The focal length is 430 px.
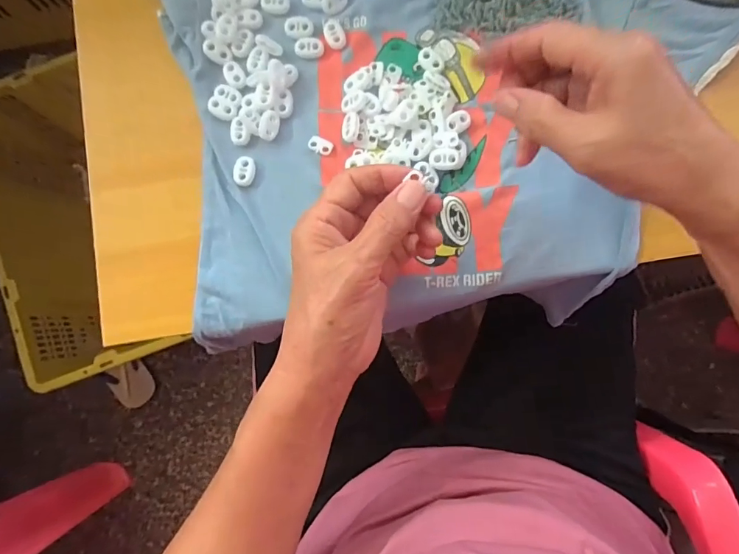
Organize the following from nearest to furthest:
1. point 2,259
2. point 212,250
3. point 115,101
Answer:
1. point 212,250
2. point 115,101
3. point 2,259

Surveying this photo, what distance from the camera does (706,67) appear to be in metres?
0.326

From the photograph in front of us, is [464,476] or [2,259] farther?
[2,259]

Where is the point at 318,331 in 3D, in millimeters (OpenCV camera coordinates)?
(-27, 29, 229)

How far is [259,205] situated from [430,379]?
519mm

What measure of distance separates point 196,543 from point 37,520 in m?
0.619

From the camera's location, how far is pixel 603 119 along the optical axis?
21.5 centimetres

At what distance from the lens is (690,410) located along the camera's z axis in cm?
80.0

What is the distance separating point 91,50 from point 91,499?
28.87 inches

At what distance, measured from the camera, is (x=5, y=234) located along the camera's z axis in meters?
0.647

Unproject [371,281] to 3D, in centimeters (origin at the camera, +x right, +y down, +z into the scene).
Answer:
(0.1, 0.2, 23.3)

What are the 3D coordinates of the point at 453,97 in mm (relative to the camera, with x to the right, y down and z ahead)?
(64, -138, 331)

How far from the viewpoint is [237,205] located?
0.327m

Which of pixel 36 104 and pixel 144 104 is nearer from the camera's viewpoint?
pixel 144 104

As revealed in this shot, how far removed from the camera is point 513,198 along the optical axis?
1.052ft

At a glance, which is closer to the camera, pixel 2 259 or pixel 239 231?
pixel 239 231

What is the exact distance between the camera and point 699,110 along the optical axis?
20.4cm

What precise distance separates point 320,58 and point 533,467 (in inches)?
14.81

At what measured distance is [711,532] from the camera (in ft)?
1.109

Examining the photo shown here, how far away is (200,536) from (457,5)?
1.343 feet

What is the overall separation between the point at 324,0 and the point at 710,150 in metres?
0.284

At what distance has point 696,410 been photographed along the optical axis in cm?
79.0

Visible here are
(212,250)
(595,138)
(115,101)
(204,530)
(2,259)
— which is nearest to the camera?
(595,138)
